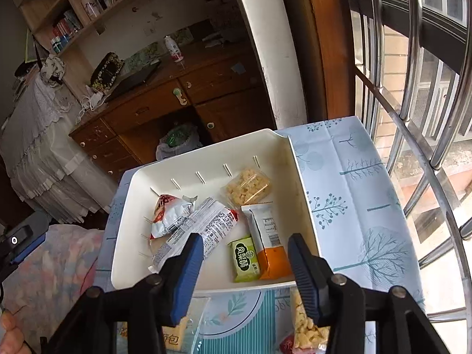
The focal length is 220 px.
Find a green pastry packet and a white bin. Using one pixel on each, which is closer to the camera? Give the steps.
Green pastry packet: pixel (243, 254), depth: about 31.5 cm
White bin: pixel (175, 175), depth: about 42.6 cm
Depths: 31.5 < 42.6
Answer: green pastry packet
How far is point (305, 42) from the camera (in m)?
0.481
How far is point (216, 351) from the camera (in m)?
0.251
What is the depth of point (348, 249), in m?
0.287
